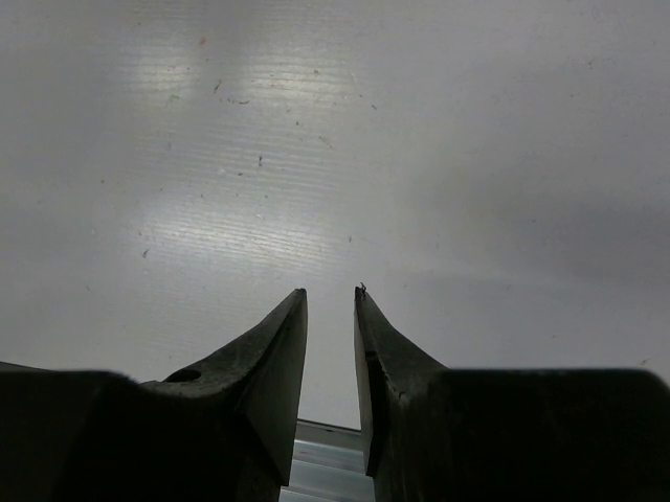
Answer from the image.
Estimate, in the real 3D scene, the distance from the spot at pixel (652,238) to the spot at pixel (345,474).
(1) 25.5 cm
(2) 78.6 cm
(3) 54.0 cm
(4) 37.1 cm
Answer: (1)
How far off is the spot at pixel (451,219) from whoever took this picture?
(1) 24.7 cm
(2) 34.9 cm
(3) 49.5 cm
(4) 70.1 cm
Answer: (1)
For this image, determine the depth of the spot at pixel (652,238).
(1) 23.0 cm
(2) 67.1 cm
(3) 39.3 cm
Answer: (1)
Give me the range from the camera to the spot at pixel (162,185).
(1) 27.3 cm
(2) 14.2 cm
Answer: (1)
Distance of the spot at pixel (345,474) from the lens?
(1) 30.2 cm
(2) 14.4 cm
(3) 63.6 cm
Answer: (1)
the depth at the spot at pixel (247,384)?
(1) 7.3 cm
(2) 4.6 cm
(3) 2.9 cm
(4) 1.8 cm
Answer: (1)
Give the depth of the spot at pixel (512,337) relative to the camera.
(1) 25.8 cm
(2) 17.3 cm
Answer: (1)
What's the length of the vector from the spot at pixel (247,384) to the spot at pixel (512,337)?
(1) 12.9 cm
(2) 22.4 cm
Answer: (2)
